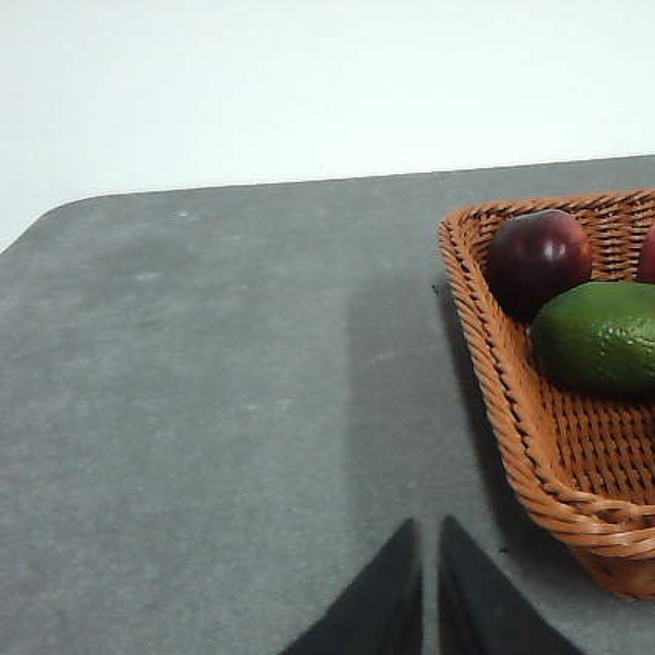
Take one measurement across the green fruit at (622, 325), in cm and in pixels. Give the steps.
Physical size: about 5.3 cm
Opposite edges: (622, 282), (622, 392)
Size in the image = 392 - 282 = 110 px
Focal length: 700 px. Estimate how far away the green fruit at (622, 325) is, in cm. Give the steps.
Depth = focal length * physical size / size in the image = 700 * 5.3 / 110 = 33.7 cm
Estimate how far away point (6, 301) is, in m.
0.492
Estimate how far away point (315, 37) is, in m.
0.635
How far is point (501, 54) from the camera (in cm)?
66.3
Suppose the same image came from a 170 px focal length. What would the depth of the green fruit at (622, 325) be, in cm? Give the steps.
Depth = focal length * physical size / size in the image = 170 * 5.3 / 110 = 8.2 cm
